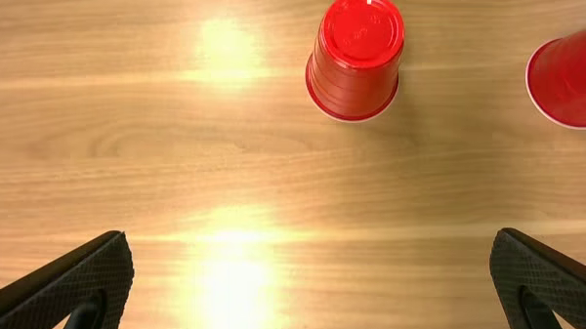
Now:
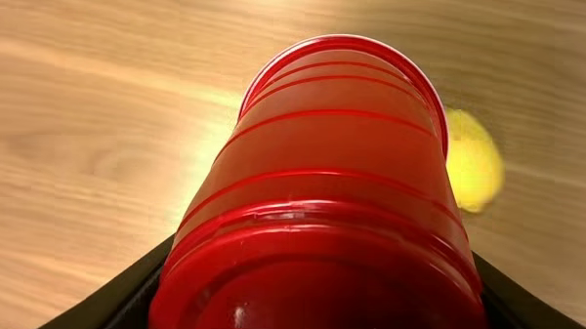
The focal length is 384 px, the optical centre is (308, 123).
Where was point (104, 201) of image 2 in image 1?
[107, 174]
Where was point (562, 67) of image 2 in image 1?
out of view
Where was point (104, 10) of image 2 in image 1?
[90, 41]
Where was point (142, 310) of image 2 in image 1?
on the gripper
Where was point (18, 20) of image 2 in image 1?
[28, 64]
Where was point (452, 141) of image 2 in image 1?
hidden
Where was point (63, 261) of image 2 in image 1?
[81, 232]
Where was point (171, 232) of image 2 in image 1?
[162, 183]
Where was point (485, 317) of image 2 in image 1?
on the gripper
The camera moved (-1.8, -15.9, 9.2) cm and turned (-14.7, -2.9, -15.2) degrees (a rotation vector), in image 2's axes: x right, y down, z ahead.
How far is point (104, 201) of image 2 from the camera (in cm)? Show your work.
In image 1: (107, 174)
Lens distortion: small
Corrected for the turn = (107, 174) rotated by (14.7, 2.9, 15.2) degrees = (135, 24)
Shift in y = 24 - 201 = -177 px
Pixels from centre = 24 - 123 = -99 px
Depth = (focal length * move down - pixels from centre * move ahead) / shift = (384 * (-15.9) - (-99) * 9.2) / (-177) = (-6105.6 - (-910.8)) / (-177) = -5194.8 / (-177) = 29.3 cm
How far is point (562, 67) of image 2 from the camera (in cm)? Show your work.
In image 1: out of view, so can't triangulate
Estimated depth ≈ 26.9 cm
